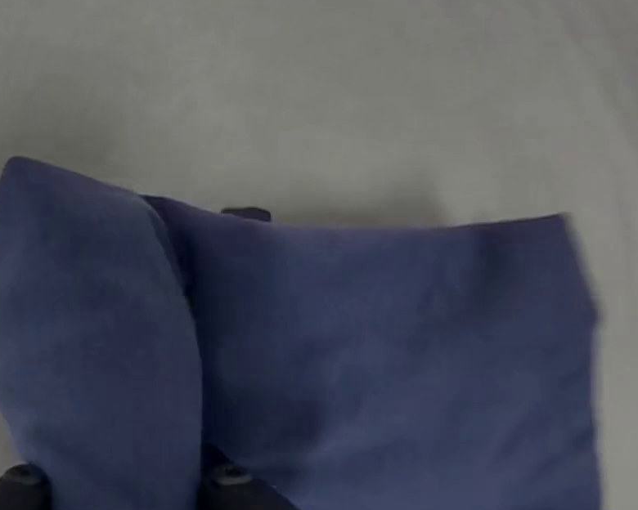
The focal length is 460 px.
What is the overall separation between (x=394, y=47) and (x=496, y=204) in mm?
82

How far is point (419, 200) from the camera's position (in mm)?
181

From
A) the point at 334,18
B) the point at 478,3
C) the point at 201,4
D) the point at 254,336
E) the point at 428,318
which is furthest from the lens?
the point at 478,3

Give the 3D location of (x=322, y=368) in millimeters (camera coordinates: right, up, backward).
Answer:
(2, -33, -137)

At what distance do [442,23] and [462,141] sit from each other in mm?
75

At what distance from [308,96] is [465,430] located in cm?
13.5

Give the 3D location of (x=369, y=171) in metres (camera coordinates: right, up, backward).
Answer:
(0.020, 0.031, -0.177)

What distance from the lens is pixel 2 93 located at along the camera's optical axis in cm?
15.2

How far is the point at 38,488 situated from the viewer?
7.4 centimetres

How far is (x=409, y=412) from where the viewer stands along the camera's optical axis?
14.7 centimetres

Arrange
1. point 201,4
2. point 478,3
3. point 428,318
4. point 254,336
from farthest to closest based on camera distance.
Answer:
point 478,3
point 201,4
point 428,318
point 254,336

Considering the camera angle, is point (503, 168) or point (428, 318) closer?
point (428, 318)

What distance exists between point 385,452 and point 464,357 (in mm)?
40

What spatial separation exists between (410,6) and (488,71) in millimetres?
51

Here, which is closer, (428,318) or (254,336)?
(254,336)

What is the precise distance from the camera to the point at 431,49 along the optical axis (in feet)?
0.710

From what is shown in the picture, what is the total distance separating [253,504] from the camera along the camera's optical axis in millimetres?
84

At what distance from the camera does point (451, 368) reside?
15.4 centimetres

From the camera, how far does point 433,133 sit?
19.6 centimetres

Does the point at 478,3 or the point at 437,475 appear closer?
the point at 437,475

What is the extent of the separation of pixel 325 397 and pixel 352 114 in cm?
10.8

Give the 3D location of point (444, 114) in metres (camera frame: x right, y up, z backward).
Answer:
(0.059, 0.060, -0.203)

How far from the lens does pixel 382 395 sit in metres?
0.144
